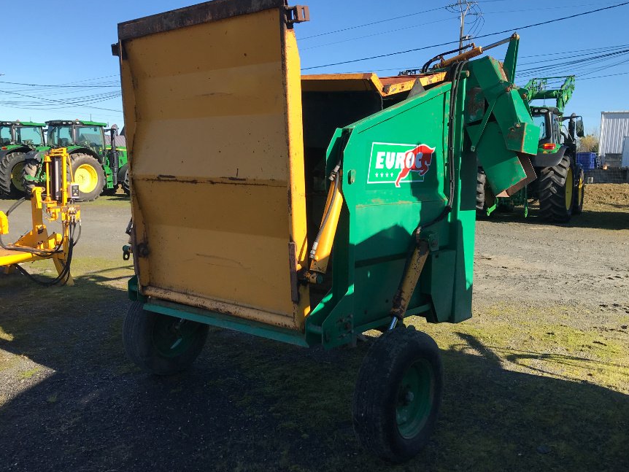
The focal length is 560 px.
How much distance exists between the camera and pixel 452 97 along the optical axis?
3.55 m

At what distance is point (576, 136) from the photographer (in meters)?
13.8

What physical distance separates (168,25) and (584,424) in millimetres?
3361

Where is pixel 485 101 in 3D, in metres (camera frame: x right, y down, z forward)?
(1.10, -0.87, 3.59)

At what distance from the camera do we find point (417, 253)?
3322mm

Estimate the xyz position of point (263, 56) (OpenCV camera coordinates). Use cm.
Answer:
(-25, -90, 277)

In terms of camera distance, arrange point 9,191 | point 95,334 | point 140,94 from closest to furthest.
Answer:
point 140,94 → point 95,334 → point 9,191

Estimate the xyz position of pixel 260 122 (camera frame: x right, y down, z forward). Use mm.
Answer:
(-280, -585, 2849)

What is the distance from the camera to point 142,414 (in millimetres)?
3510

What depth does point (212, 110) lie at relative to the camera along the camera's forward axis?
306 cm

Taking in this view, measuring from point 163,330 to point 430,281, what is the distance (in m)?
1.89

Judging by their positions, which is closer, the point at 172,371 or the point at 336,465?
the point at 336,465

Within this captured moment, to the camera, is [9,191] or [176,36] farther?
[9,191]

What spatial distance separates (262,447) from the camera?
10.3 feet

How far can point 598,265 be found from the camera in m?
7.84

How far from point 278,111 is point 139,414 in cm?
211

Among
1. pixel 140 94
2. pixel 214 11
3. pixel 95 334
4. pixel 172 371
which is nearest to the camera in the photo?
pixel 214 11

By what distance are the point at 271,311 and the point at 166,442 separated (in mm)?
969

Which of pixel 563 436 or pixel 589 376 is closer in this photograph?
pixel 563 436

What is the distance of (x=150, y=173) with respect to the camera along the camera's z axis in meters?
3.36

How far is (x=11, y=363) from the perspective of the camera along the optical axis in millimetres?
4286

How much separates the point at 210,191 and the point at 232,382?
1.54 m

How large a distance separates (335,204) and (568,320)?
3558 mm
